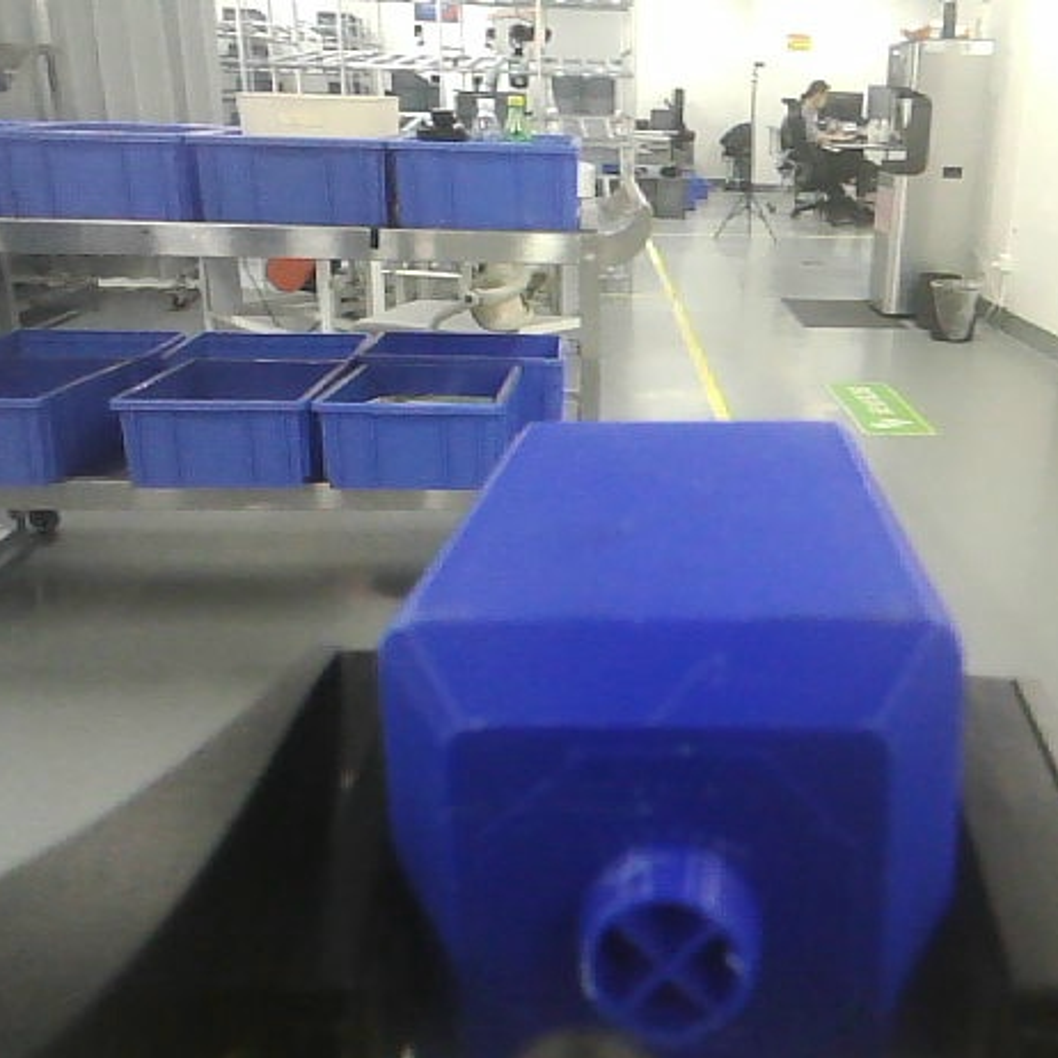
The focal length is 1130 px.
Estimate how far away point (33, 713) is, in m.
2.045
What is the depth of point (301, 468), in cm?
205.9
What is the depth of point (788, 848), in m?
0.079
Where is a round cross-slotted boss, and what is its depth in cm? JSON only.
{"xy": [672, 944], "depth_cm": 7.8}
